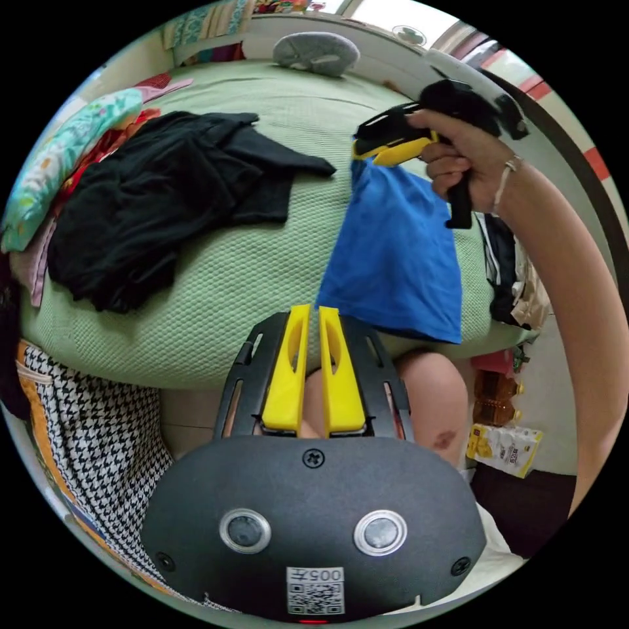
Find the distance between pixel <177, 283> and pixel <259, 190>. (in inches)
7.5 inches
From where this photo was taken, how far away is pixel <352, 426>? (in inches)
2.5 inches
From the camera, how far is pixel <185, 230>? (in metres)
0.193 metres
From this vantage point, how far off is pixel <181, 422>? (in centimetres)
67.5 centimetres
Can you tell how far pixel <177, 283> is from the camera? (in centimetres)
21.4 centimetres
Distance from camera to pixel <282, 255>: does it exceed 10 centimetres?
yes
